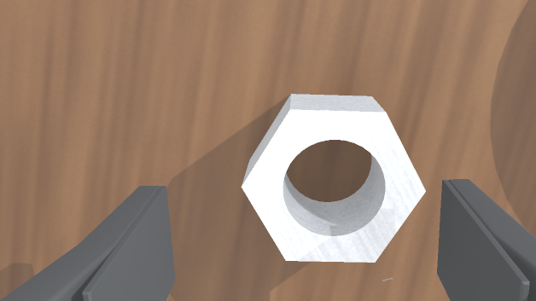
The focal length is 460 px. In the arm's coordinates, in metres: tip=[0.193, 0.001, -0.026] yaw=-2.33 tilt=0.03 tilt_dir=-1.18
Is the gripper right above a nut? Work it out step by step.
Nut: pixel (346, 218)
Going straight down, the gripper lands at: (303, 183)
Offset right in the image ≈ 0.010 m
Offset up in the image ≈ -0.005 m
Image right, in the arm's axes = (cos(yaw), sin(yaw)) = (cos(-2.33), sin(-2.33)) = (-0.688, -0.725)
Image up, in the arm's axes = (-sin(yaw), cos(yaw)) = (0.725, -0.688)
Move = offset right × image right + offset up × image up = 0.010 × (-0.688, -0.725) + (-0.005) × (0.725, -0.688) = (-0.011, -0.004) m
Target = tip + move = (0.193, 0.001) + (-0.011, -0.004) = (0.182, -0.003) m
Length of the move = √((-0.011)² + (-0.004)²) = 0.012 m
Lined up (within 0.02 m)? 0.012 < 0.02, so yes
